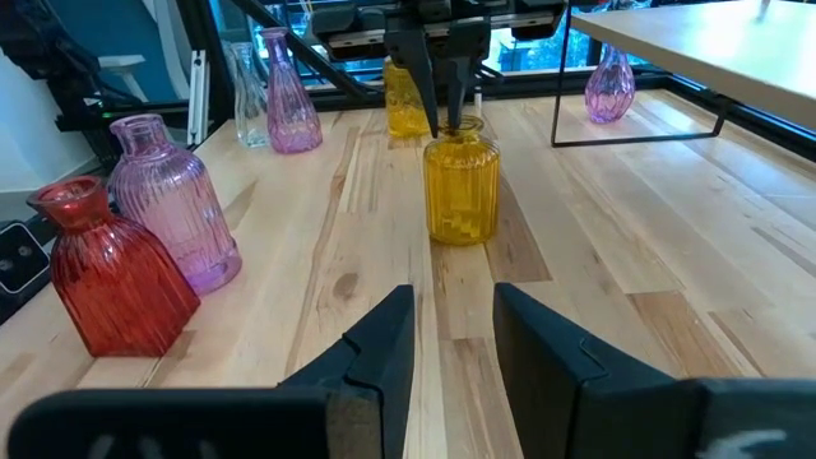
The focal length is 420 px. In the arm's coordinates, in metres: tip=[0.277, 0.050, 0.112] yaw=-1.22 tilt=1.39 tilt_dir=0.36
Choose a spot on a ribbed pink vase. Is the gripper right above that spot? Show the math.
Ribbed pink vase: at (160, 185)
Going straight down, the gripper lands: below the image
Error right in the image ≈ -0.183 m
Error up in the image ≈ 0.167 m
Image right, in the arm's axes = (cos(yaw), sin(yaw)) = (cos(-1.22), sin(-1.22)) = (0.344, -0.939)
Image up, in the arm's axes = (-sin(yaw), cos(yaw)) = (0.939, 0.344)
Move = error right × image right + error up × image up = -0.183 × (0.344, -0.939) + 0.167 × (0.939, 0.344) = (0.094, 0.229) m
Target = tip + move = (0.277, 0.050) + (0.094, 0.229) = (0.371, 0.279) m
Length of the move = √(0.094² + 0.229²) = 0.248 m
Lined up (within 0.02 m)? 0.248 ≥ 0.02, so no
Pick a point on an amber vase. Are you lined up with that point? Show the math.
Amber vase: at (460, 154)
Going straight down, the gripper lands: below the image
Error right in the image ≈ 0.020 m
Error up in the image ≈ 0.212 m
Image right, in the arm's axes = (cos(yaw), sin(yaw)) = (cos(-1.22), sin(-1.22)) = (0.344, -0.939)
Image up, in the arm's axes = (-sin(yaw), cos(yaw)) = (0.939, 0.344)
Move = error right × image right + error up × image up = 0.020 × (0.344, -0.939) + 0.212 × (0.939, 0.344) = (0.206, 0.054) m
Target = tip + move = (0.277, 0.050) + (0.206, 0.054) = (0.483, 0.104) m
Length of the move = √(0.206² + 0.054²) = 0.213 m
Lined up (within 0.02 m)? 0.213 ≥ 0.02, so no
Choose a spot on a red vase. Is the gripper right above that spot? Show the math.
Red vase: at (129, 298)
Going straight down, the gripper lands: below the image
Error right in the image ≈ -0.191 m
Error up in the image ≈ 0.109 m
Image right, in the arm's axes = (cos(yaw), sin(yaw)) = (cos(-1.22), sin(-1.22)) = (0.344, -0.939)
Image up, in the arm's axes = (-sin(yaw), cos(yaw)) = (0.939, 0.344)
Move = error right × image right + error up × image up = -0.191 × (0.344, -0.939) + 0.109 × (0.939, 0.344) = (0.037, 0.217) m
Target = tip + move = (0.277, 0.050) + (0.037, 0.217) = (0.314, 0.267) m
Length of the move = √(0.037² + 0.217²) = 0.220 m
Lined up (within 0.02 m)? 0.220 ≥ 0.02, so no
